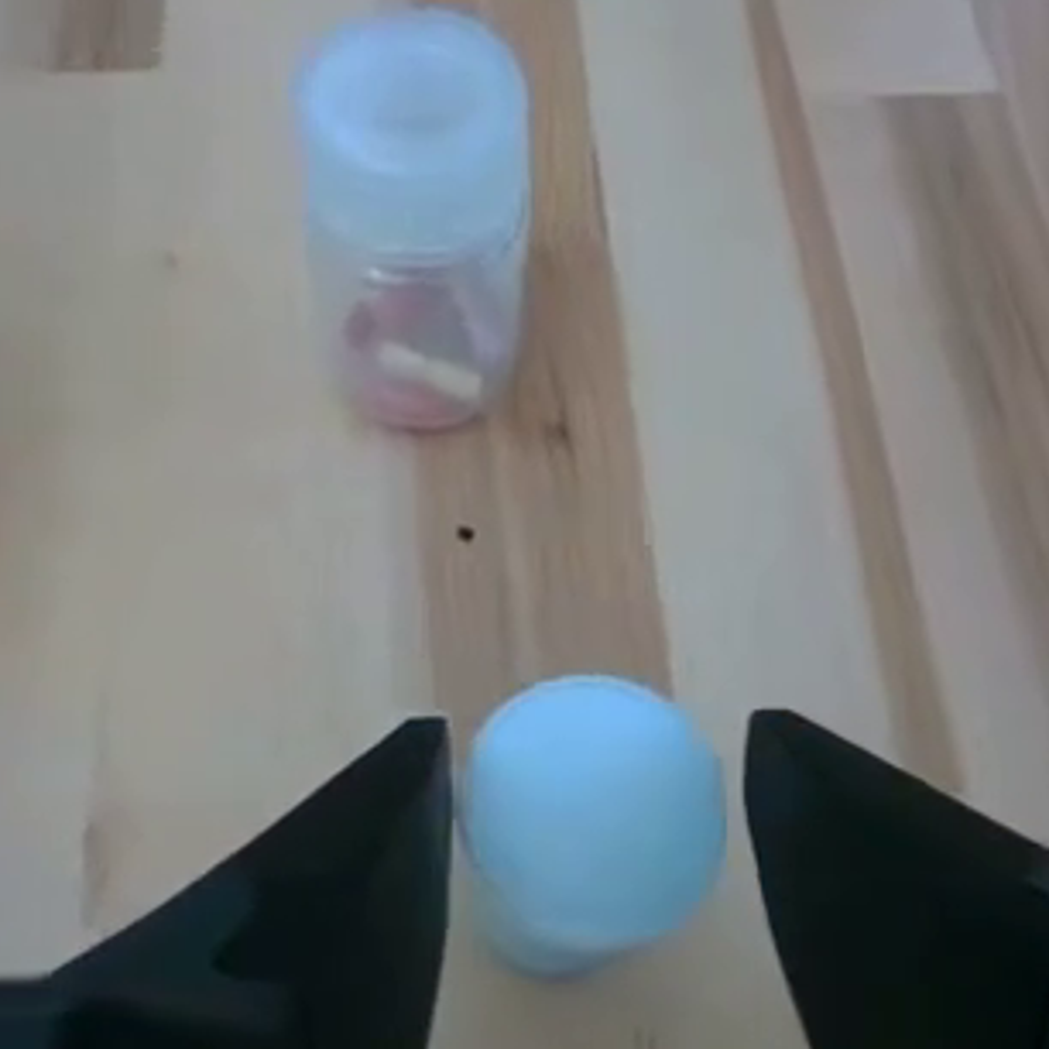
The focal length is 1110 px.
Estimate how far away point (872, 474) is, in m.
0.193
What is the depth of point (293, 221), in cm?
21.5
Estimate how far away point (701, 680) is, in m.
0.176
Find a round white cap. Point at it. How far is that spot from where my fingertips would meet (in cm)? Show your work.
Where the fingertips would meet: pixel (593, 764), depth ≈ 11.0 cm
Round white cap: pixel (591, 810), depth ≈ 10.1 cm
Ahead = object depth - fingertip depth = 10.1 - 11.0 = -0.9 cm
Right of the fingertips ≈ -0.1 cm
Down from the fingertips ≈ 0.3 cm
Total distance = √(ahead² + right² + down²) = √((-0.9)² + (-0.1)² + 0.3²) = 1.0 cm
